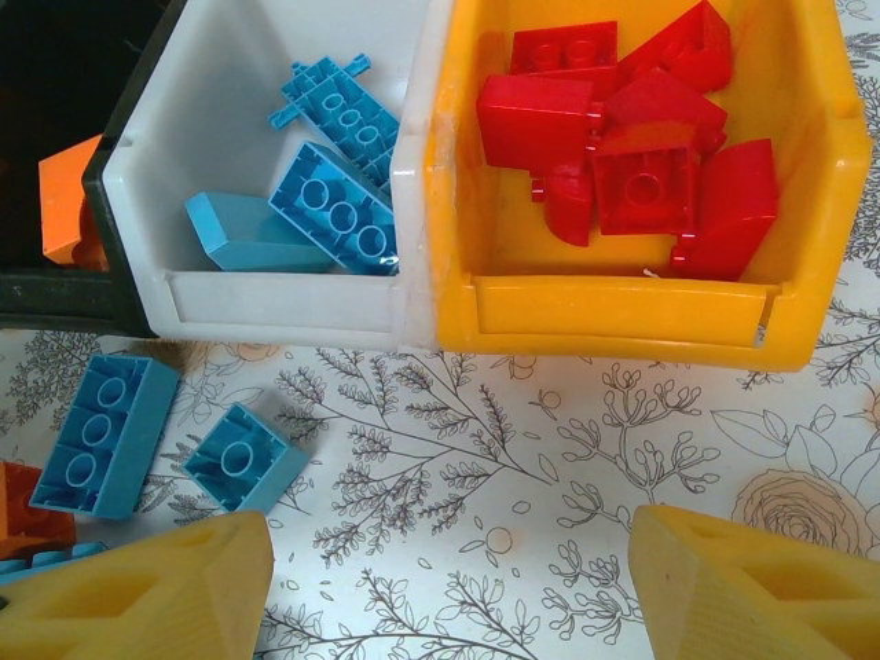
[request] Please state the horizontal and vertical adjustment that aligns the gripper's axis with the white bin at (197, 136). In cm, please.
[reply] You'd move 10.3 centimetres left and 5.1 centimetres up.
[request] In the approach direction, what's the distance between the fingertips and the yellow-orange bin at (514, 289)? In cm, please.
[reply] Approximately 9.7 centimetres.
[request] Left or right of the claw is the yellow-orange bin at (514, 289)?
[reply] Right.
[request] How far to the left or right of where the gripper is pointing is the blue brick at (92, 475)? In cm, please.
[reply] Probably 13.7 centimetres left.
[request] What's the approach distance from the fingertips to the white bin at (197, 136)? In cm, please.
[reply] About 16.6 centimetres, forward only.
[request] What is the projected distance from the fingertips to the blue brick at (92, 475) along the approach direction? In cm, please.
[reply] Around 9.5 centimetres to go.
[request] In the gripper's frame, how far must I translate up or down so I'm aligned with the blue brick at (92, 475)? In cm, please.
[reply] It's 6.7 centimetres down.
